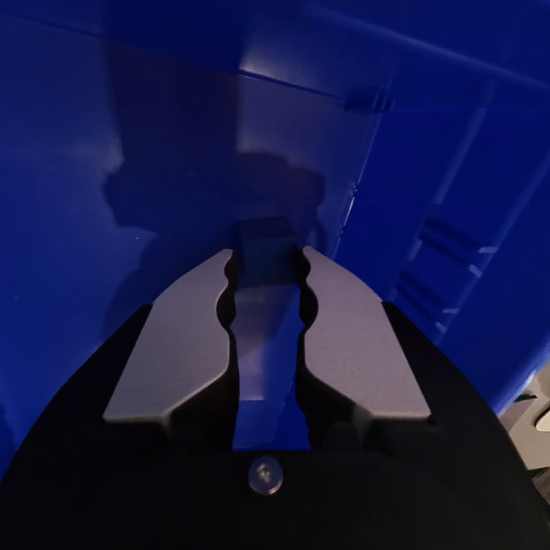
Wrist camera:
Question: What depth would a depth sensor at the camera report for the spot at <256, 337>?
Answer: It's about 19.2 cm away.

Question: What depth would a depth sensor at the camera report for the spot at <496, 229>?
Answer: It's about 9.0 cm away.

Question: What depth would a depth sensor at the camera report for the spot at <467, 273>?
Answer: It's about 9.9 cm away.

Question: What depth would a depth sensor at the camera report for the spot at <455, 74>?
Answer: It's about 7.2 cm away.

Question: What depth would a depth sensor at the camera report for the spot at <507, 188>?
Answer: It's about 8.8 cm away.

